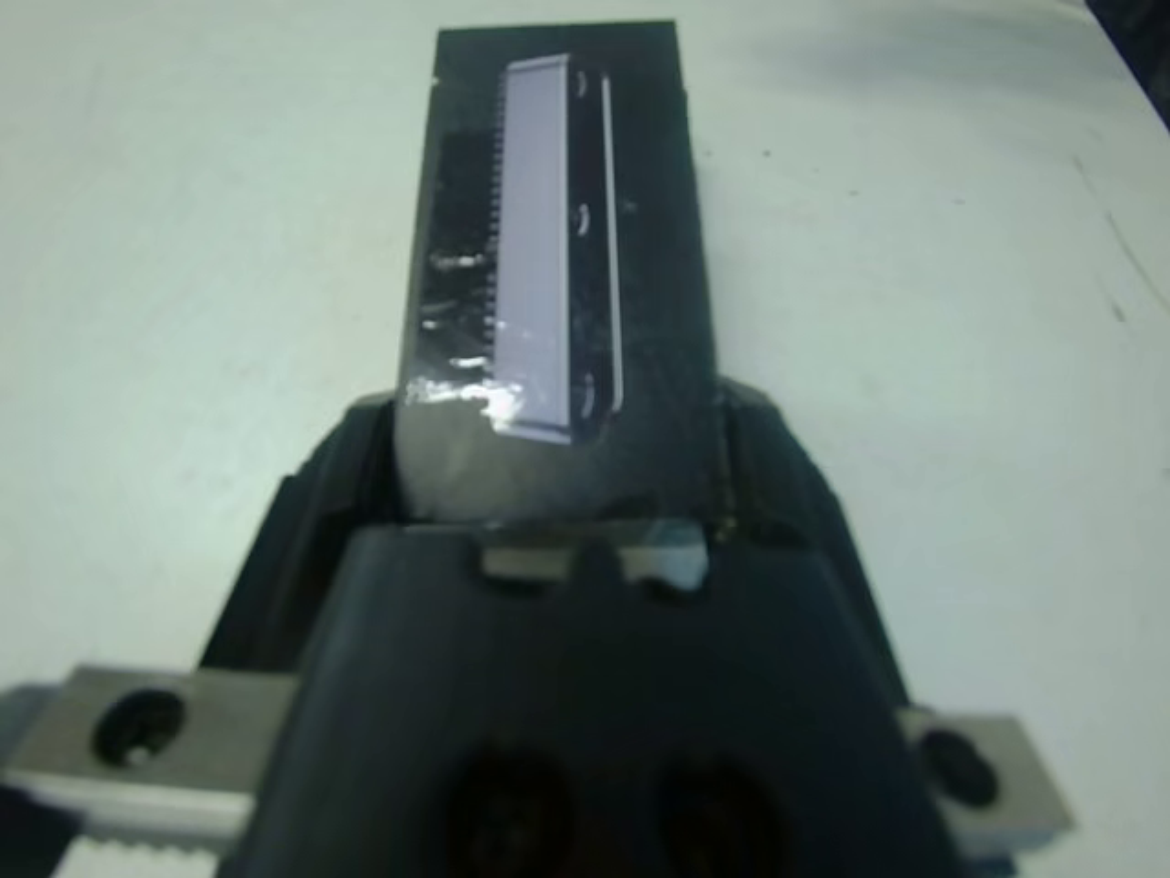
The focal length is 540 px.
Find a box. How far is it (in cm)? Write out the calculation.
Position in the image: (558, 392)
Edges: (412, 273), (705, 271)
Apparent size = sqrt((705 - 412)^2 + (273 - 271)^2) = 293 px
True size: about 5.4 cm
Distance = focal length * true size / apparent size = 540 * 5.4 / 293 = 10.0 cm
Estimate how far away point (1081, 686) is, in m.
0.109
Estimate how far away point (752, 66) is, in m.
0.206
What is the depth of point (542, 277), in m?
0.099
